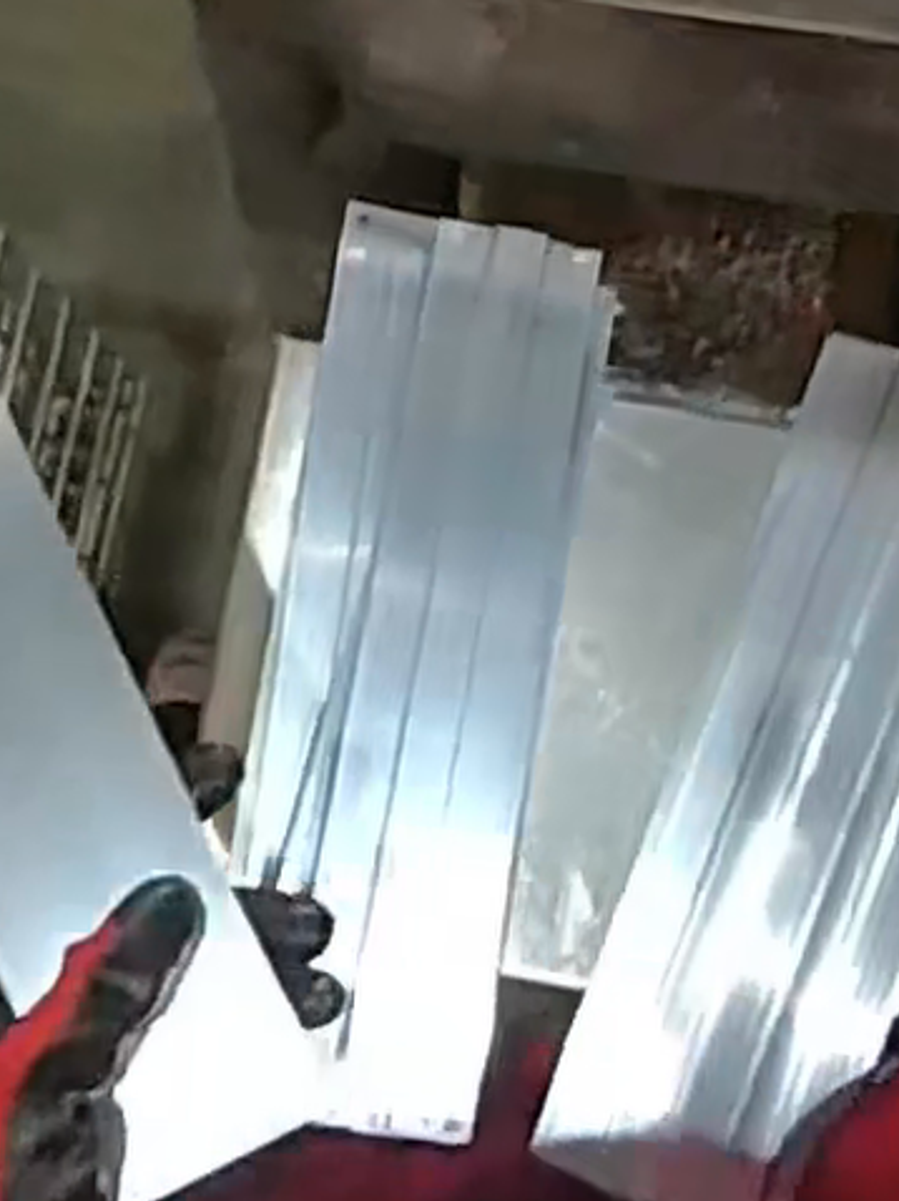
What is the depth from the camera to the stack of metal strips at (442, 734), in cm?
62.0
